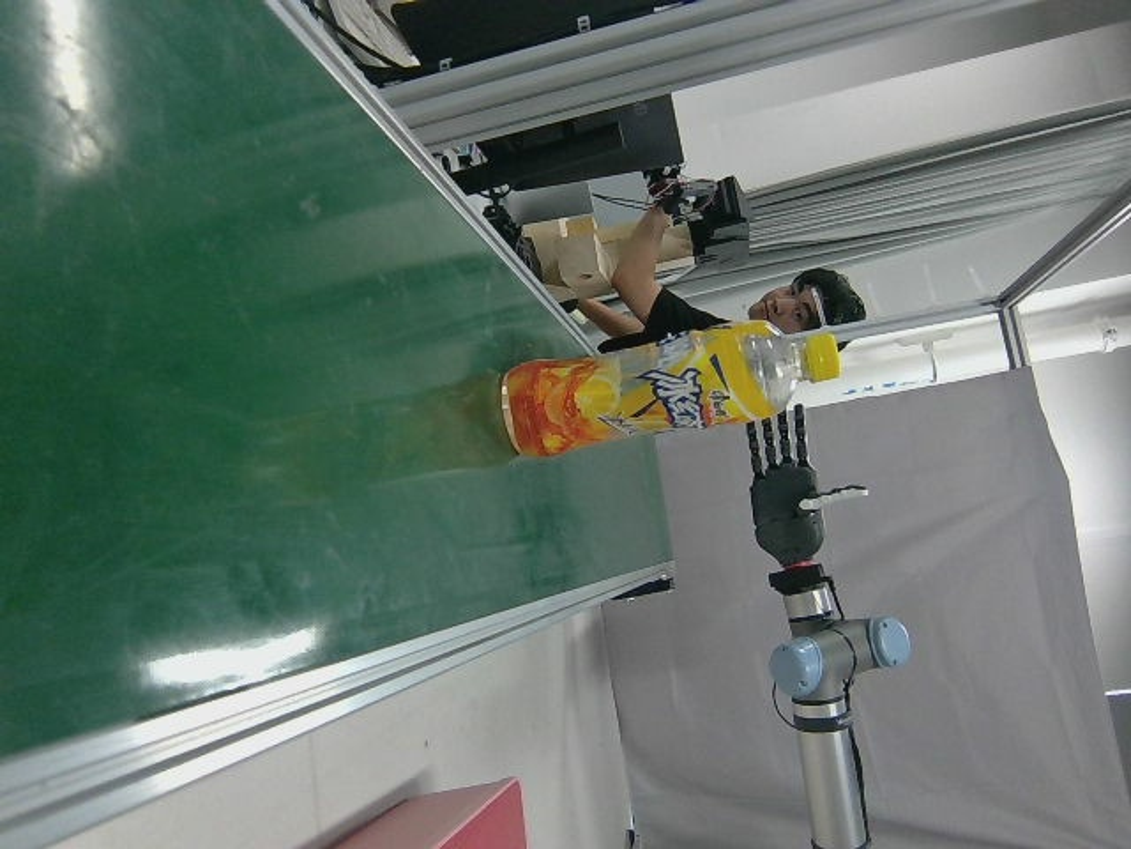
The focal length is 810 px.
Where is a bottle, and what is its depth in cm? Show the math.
Position in the image: (728, 372)
Endpoints: (663, 340), (678, 426)
Size in the image = sqrt((678 - 663)**2 + (426 - 340)**2) = 87 px
Real size ~ 6.0 cm
Distance from the camera = focal length * real size / size in the image = 810 * 6.0 / 87 = 55.9 cm
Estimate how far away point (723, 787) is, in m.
1.66
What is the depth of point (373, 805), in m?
0.71
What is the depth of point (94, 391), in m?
0.20
